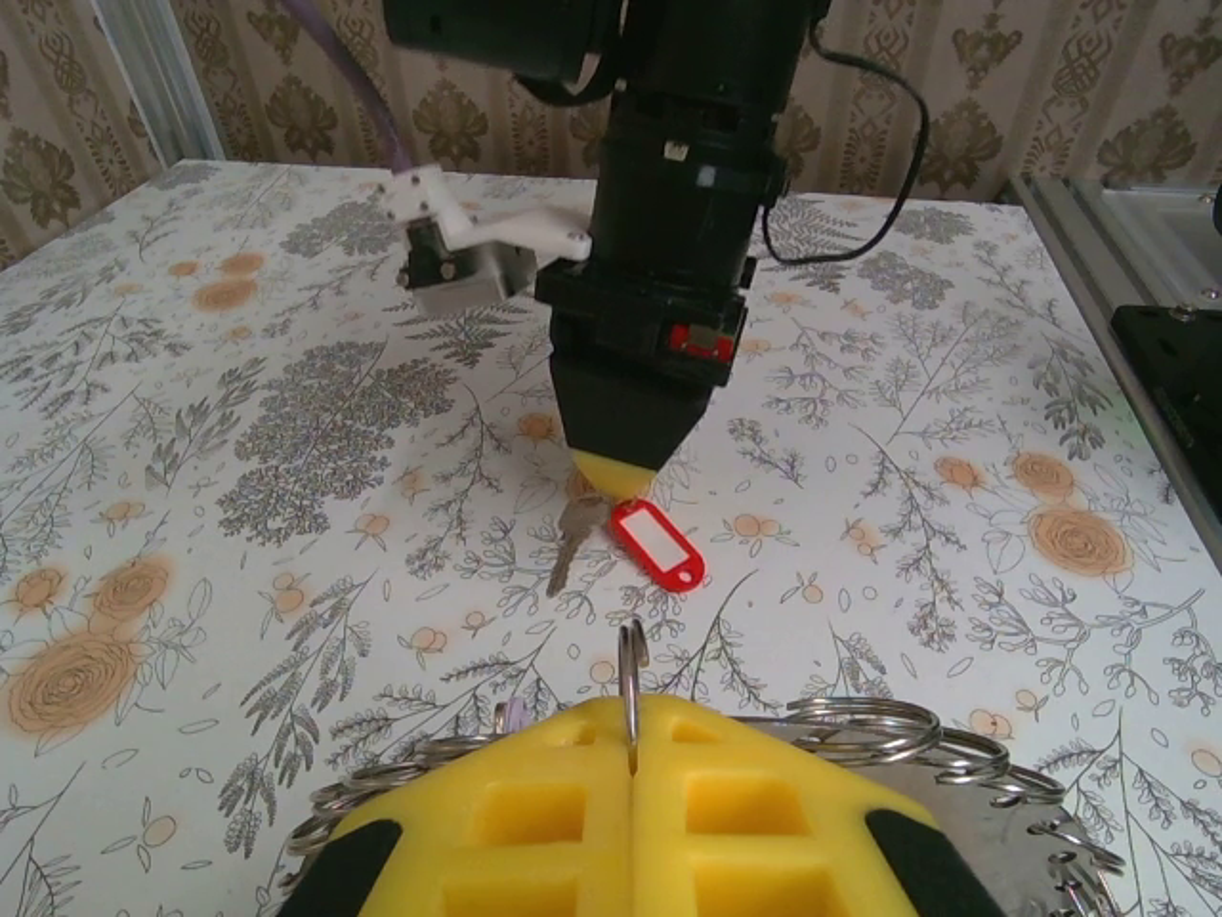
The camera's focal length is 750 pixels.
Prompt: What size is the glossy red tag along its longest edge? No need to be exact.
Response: Roughly 48 millimeters.

